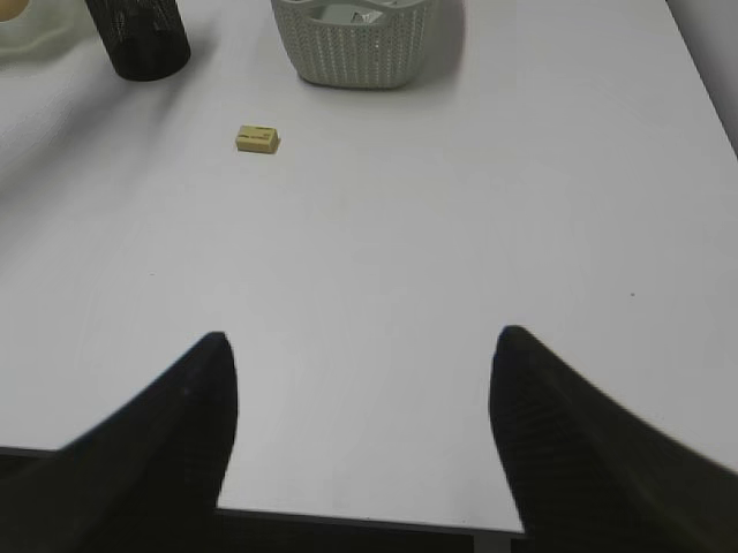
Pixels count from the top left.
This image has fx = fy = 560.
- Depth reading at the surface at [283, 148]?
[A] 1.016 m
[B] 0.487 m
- [B] 0.487 m
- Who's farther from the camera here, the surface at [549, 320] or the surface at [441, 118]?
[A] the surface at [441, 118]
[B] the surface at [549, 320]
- [A] the surface at [441, 118]
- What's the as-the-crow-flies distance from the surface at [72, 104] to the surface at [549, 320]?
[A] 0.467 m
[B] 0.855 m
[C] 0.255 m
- [A] 0.467 m
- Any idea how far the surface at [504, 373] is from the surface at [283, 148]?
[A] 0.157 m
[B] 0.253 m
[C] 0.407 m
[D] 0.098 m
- [C] 0.407 m
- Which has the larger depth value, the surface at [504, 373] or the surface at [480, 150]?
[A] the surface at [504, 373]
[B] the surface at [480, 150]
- [B] the surface at [480, 150]
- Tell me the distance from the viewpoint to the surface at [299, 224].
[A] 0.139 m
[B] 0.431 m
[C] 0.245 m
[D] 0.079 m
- [B] 0.431 m
